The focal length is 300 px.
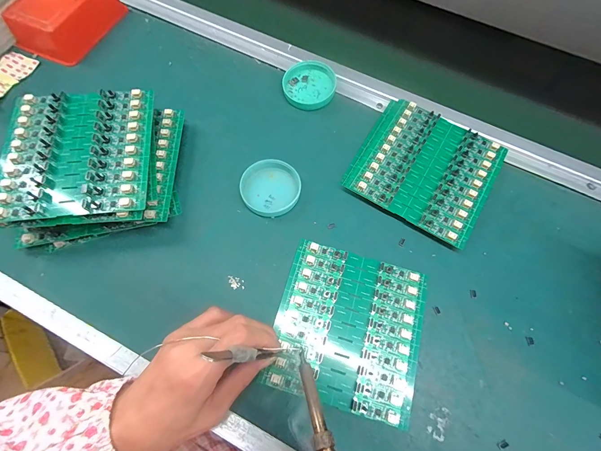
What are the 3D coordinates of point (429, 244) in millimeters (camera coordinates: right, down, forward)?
(136, 20, 323)

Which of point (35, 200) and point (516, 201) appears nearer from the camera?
point (35, 200)

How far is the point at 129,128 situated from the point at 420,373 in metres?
0.361

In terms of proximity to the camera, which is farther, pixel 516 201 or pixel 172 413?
pixel 516 201

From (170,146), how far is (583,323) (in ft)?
1.504

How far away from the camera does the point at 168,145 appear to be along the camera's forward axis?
0.331 m

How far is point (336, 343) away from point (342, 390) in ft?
0.127

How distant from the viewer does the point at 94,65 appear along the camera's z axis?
402 mm

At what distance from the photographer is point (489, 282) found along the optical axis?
311 mm

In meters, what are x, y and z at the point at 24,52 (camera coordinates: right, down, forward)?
(-0.369, -0.231, 0.408)

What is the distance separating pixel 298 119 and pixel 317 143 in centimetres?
4.2

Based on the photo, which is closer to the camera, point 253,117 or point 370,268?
point 370,268

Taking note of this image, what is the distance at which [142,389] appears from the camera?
21.6cm

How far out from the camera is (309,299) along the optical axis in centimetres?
29.6

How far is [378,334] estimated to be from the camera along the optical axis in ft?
0.943

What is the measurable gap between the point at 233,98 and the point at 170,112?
0.083 meters

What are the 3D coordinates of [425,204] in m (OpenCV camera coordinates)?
(0.134, -0.023, 0.325)

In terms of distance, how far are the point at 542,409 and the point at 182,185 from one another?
0.409 m

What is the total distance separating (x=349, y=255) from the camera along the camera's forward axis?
0.315 metres

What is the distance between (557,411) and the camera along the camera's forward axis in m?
0.268

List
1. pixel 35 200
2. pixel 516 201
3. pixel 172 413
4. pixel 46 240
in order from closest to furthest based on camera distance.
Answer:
pixel 172 413
pixel 35 200
pixel 46 240
pixel 516 201

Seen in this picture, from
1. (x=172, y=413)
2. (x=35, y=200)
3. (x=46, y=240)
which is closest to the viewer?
(x=172, y=413)

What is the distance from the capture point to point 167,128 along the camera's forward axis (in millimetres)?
340
